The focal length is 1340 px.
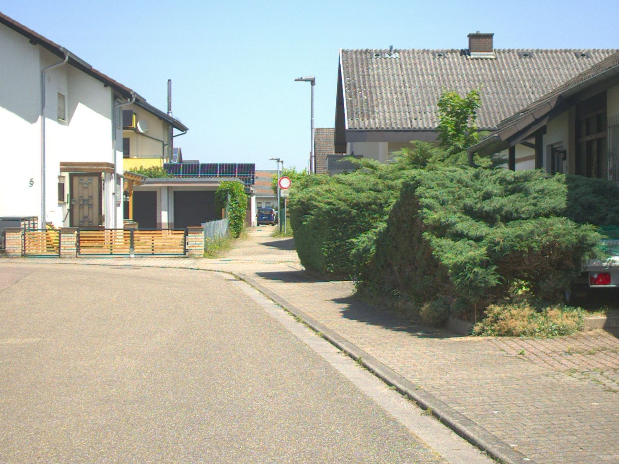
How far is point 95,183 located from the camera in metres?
47.8

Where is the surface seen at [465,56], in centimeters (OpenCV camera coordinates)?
(569, -634, 4876)

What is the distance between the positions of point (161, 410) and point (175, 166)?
221 ft

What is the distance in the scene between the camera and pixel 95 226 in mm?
39431

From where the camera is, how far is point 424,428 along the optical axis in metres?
9.59

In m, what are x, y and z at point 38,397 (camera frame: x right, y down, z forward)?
(-2.17, 1.32, 10.80)

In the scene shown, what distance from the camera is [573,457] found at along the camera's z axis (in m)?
8.17

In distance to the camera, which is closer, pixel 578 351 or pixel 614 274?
pixel 578 351

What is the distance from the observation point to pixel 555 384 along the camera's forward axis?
11305 millimetres

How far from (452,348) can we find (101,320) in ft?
18.2

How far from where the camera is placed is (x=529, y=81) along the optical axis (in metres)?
46.8

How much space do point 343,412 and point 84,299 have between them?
12074mm

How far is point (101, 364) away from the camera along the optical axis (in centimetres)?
1306

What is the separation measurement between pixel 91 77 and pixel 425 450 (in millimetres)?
40391

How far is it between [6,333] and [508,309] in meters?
6.02

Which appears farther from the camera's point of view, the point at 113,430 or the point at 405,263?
the point at 405,263

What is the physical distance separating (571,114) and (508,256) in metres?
13.1

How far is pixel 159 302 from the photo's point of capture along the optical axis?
20821mm

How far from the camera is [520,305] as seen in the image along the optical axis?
15.4 m

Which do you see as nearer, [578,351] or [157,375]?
[157,375]

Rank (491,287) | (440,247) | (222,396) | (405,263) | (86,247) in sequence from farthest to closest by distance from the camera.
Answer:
1. (86,247)
2. (405,263)
3. (440,247)
4. (491,287)
5. (222,396)

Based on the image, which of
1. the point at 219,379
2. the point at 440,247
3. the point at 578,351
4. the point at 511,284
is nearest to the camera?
the point at 219,379

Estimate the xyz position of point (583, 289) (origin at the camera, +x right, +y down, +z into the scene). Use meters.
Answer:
(3.22, 0.67, 15.74)
